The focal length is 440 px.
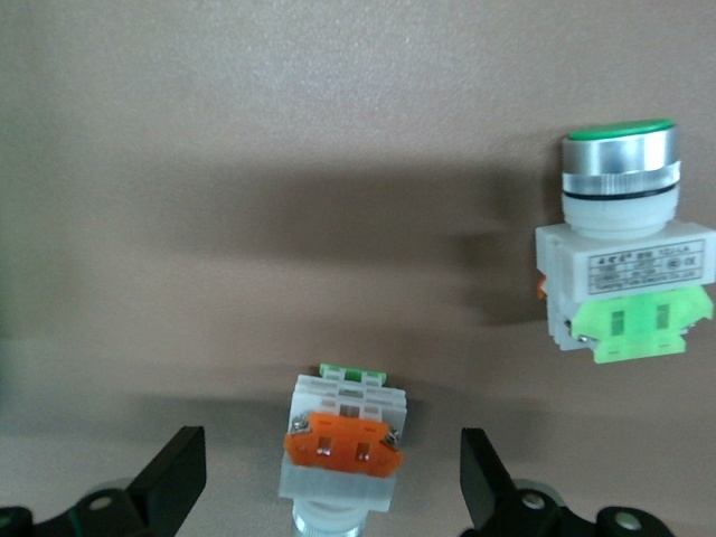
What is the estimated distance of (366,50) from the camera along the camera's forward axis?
120 mm

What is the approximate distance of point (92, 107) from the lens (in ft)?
0.416

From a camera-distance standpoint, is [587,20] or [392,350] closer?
[587,20]

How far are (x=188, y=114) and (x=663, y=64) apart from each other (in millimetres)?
135

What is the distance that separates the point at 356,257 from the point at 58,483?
0.155m

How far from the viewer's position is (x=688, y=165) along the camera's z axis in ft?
0.420

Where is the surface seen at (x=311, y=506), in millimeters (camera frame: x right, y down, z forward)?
(-17, 77, 143)

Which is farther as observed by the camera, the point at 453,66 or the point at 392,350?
the point at 392,350

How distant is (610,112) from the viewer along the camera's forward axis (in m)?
0.124

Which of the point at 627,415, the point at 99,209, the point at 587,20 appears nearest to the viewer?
the point at 587,20

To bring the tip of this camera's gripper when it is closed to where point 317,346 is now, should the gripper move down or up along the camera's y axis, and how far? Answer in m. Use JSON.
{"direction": "up", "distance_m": 0.037}

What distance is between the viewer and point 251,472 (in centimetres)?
17.1

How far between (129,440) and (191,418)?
2.8 cm

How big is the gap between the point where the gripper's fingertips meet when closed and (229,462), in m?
0.043

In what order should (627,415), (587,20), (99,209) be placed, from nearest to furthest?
(587,20) < (99,209) < (627,415)

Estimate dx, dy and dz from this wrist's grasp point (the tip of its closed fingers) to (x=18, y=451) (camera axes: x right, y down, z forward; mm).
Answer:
(-125, 8, 5)

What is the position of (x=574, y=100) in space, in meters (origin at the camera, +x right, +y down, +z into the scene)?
(0.061, -0.049, 0.123)

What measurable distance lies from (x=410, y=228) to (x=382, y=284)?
0.021 m

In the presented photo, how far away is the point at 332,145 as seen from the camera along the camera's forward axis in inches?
5.06

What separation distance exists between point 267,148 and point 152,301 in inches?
2.61

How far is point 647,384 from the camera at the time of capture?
0.502 feet

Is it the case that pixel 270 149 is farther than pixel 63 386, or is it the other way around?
pixel 63 386

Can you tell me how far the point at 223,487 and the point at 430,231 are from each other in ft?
0.431

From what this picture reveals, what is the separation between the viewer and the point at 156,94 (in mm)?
125

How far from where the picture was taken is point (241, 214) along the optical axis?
5.37 inches

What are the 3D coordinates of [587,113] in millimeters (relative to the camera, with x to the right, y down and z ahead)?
(65, -46, 124)

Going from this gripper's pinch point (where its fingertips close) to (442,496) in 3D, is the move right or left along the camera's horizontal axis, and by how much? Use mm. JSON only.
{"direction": "right", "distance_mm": 43}
